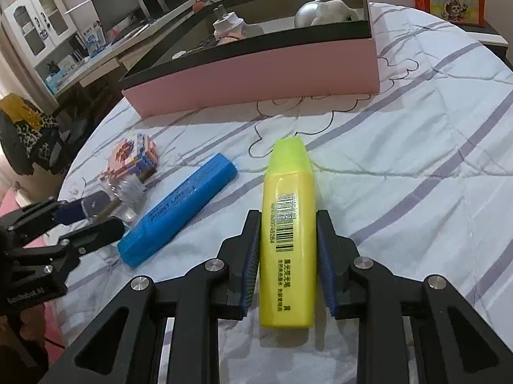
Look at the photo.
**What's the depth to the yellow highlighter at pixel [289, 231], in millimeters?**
103 millimeters

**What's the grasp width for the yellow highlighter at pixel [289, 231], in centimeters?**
2.4 centimeters

